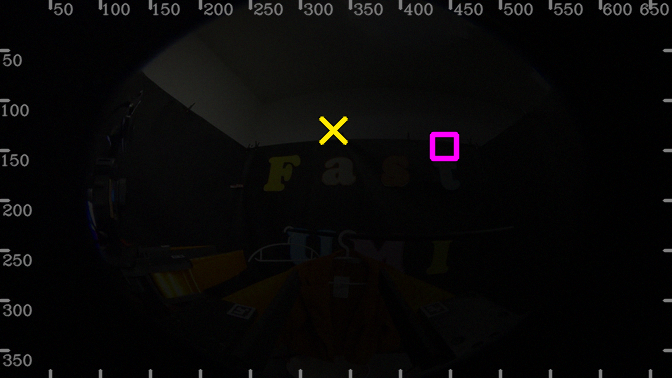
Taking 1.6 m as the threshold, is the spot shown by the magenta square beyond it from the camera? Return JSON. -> {"value": false}
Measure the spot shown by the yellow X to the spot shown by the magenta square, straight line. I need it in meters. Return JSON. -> {"value_m": 1.220}
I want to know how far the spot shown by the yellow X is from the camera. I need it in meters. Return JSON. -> {"value_m": 1.816}
